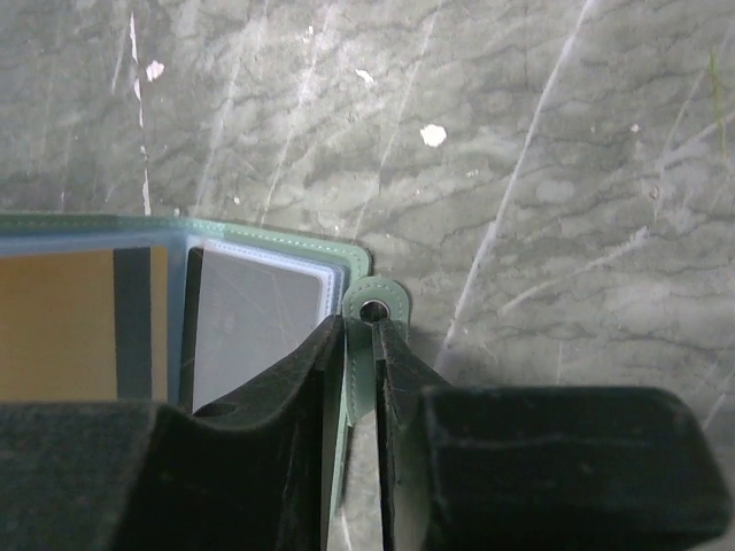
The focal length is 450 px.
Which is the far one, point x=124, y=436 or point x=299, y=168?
Point x=299, y=168.
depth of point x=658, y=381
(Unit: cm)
12.8 cm.
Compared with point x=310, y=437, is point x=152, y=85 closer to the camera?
No.
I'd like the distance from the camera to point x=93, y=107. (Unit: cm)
18.3 cm.
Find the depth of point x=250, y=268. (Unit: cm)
16.6 cm.
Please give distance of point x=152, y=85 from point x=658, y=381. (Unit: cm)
20.1 cm.
